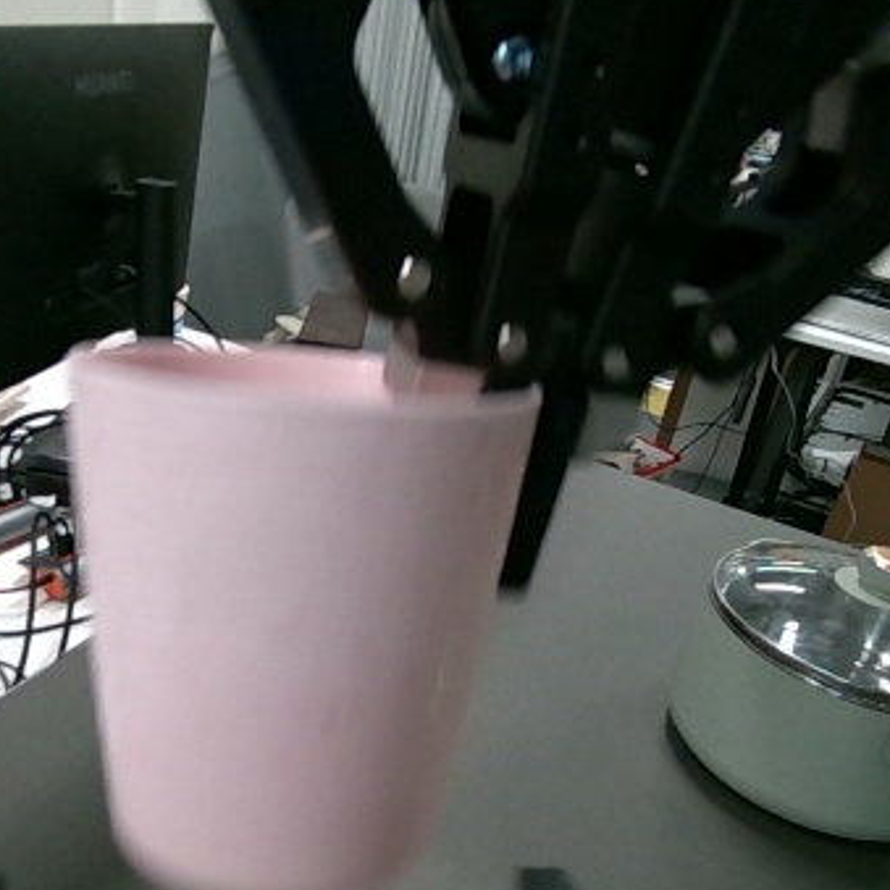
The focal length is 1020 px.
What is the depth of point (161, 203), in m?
1.008
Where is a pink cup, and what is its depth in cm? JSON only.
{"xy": [295, 523], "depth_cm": 14.4}
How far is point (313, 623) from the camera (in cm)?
15.1
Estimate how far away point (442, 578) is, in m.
0.154
